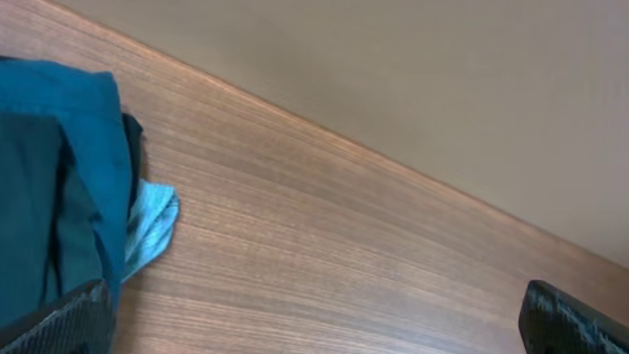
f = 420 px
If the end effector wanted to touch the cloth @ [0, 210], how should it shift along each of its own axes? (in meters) left by 0.184 m, then down by 0.064 m, then forward by 0.131 m
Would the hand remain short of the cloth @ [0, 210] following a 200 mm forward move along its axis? no
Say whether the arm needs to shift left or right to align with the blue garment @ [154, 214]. left
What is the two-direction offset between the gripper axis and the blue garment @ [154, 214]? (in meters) left by 0.142 m, then down by 0.134 m
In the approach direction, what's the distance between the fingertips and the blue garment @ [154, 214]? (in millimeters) around 229 mm
